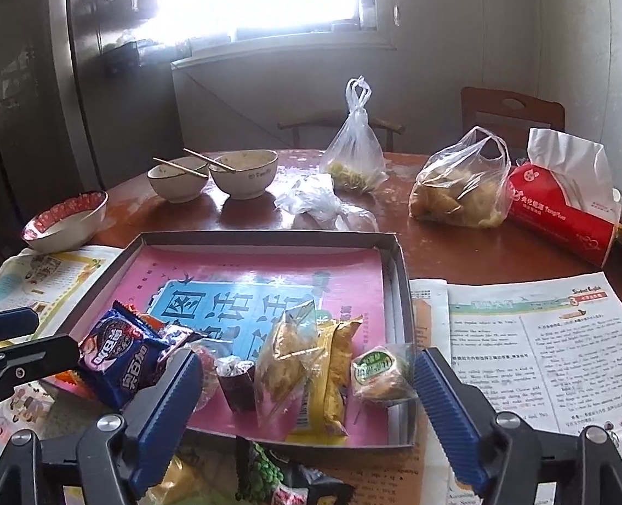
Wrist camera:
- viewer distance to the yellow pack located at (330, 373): 20.8 cm
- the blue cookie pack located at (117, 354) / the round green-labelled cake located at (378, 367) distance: 17.9 cm
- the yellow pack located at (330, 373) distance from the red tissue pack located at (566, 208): 37.7 cm
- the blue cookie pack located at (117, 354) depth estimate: 20.0 cm
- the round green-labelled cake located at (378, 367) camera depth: 20.3 cm
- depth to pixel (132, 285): 33.4 cm
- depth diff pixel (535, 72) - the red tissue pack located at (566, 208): 65.6 cm
